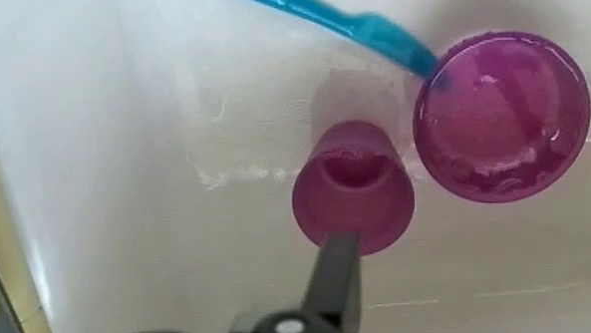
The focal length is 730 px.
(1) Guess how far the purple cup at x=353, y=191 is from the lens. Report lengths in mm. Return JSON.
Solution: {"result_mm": 516}
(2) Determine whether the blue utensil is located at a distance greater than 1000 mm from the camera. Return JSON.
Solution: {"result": false}
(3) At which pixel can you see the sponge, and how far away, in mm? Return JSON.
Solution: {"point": null, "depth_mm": null}
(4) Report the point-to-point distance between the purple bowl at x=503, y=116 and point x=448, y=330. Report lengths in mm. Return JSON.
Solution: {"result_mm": 175}
